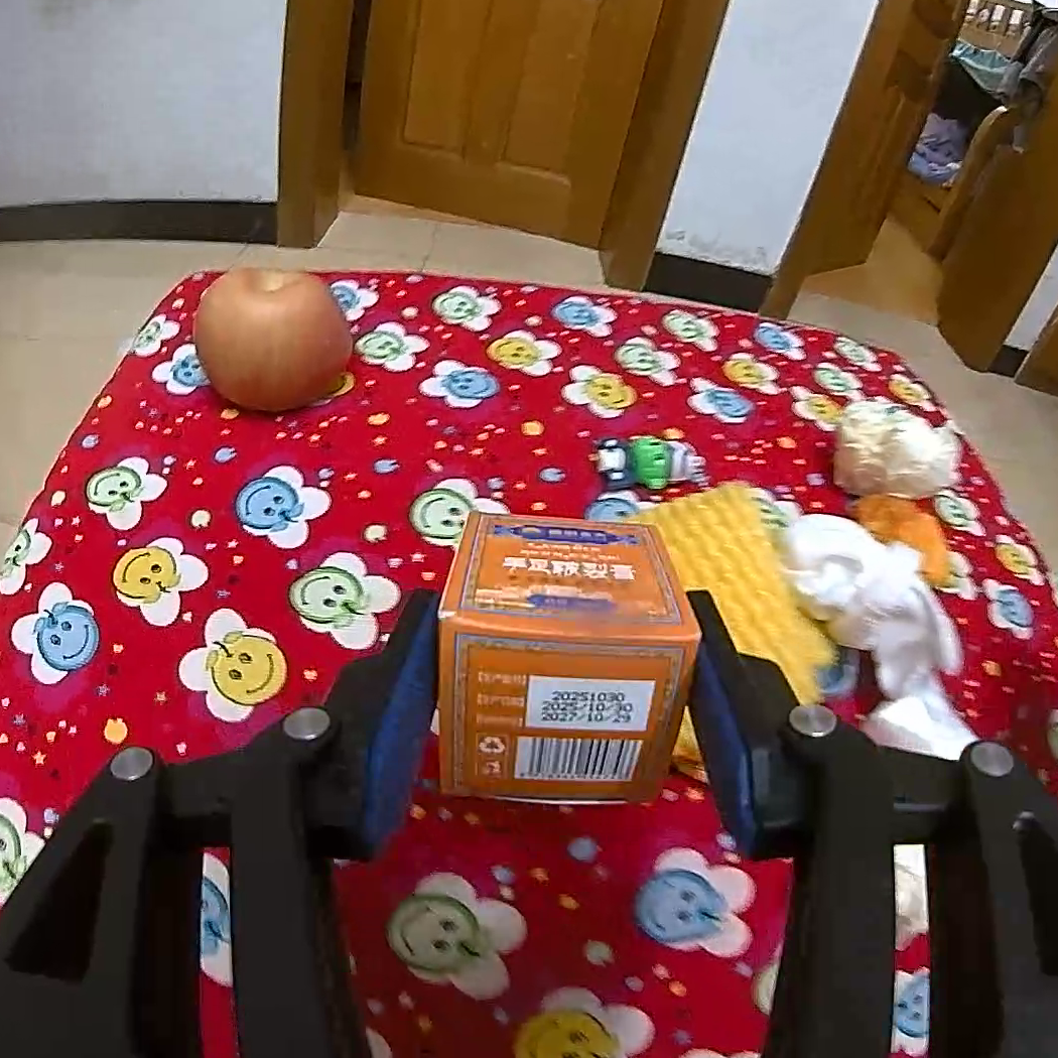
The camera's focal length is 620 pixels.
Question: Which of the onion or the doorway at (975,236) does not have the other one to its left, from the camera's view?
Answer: the onion

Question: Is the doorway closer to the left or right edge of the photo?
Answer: right

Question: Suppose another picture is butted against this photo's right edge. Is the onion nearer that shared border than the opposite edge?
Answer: no

